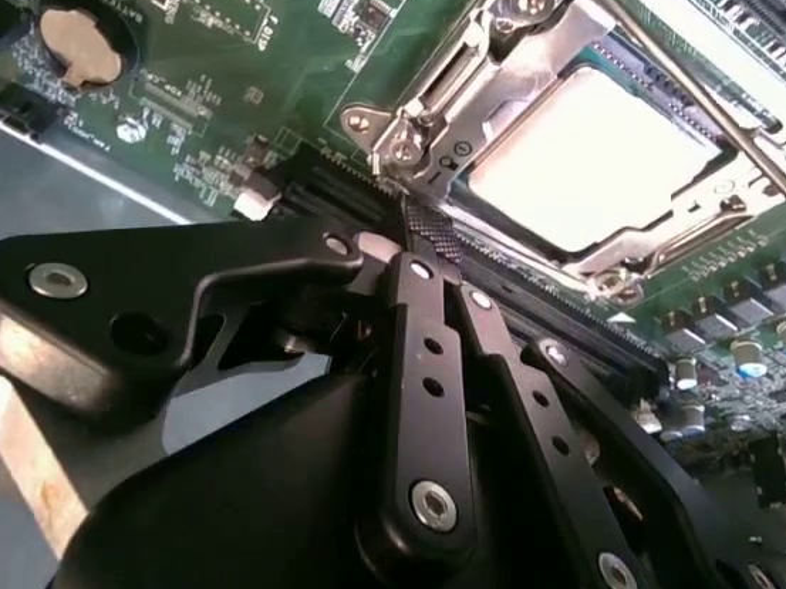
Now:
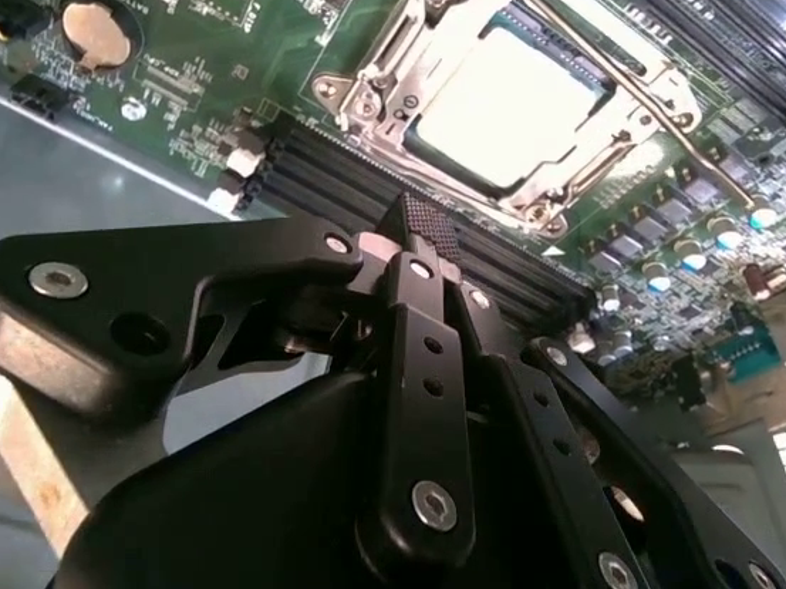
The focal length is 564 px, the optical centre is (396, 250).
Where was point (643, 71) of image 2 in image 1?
[776, 128]
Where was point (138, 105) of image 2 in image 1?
[136, 126]
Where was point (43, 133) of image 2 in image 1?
[28, 152]
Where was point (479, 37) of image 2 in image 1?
[560, 76]
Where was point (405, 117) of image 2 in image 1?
[454, 166]
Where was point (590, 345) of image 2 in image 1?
[656, 426]
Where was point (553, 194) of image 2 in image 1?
[632, 260]
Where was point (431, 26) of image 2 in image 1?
[496, 59]
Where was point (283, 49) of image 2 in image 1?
[306, 71]
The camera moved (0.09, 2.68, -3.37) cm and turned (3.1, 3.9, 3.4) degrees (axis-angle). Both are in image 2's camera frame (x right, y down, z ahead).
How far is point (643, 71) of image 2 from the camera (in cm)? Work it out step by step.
Match in image 1: (776, 128)
Lens distortion: small
Without the rotation = (776, 128) rotated by (-3.1, -3.9, -3.4) degrees = (712, 144)
Parallax in y = 144 - 71 = 73 px
Pixels from centre = 144 - 250 = -106 px
Depth = (focal length * move down - pixels from centre * move ahead) / parallax = (564 * 2.68 - (-106) * (-3.37)) / 73 = (1511.52 - 357.22) / 73 = 1154.3 / 73 = 15.8 cm
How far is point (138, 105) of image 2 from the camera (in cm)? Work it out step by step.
Match in image 1: (136, 126)
Lens distortion: small
Without the rotation = (136, 126) rotated by (-3.1, -3.9, -3.4) degrees = (84, 171)
Parallax in y = 171 - 105 = 66 px
Pixels from centre = 171 - 250 = -79 px
Depth = (focal length * move down - pixels from centre * move ahead) / parallax = (564 * 2.68 - (-79) * (-3.37)) / 66 = (1511.52 - 266.23) / 66 = 1245.29 / 66 = 18.9 cm
